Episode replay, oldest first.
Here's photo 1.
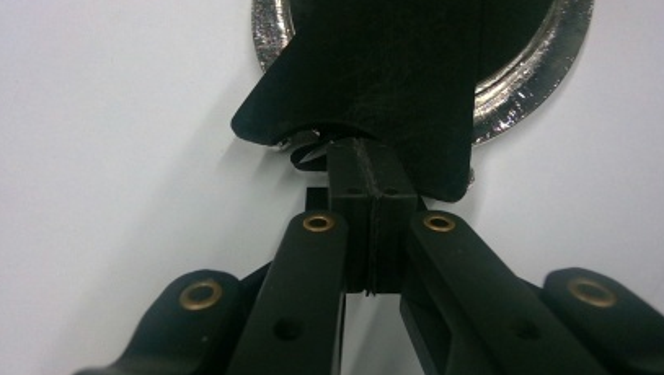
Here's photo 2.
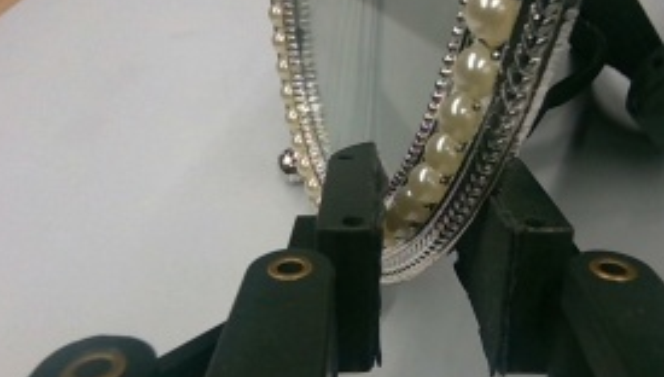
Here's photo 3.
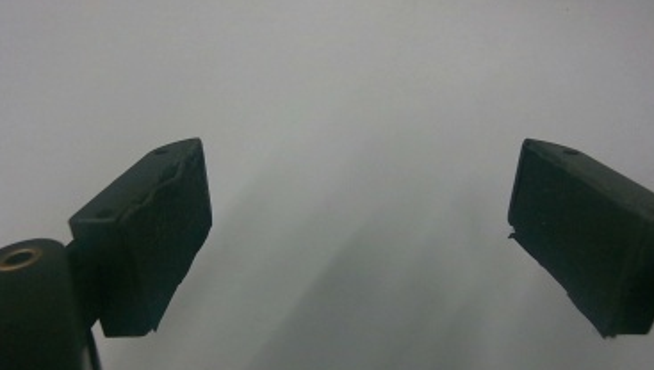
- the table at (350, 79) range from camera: 17.5 cm
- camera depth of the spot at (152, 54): 20.7 cm
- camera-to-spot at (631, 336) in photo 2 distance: 5.9 cm
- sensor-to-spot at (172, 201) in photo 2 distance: 20.0 cm
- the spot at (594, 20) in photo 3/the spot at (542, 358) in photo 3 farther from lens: the spot at (594, 20) in photo 3
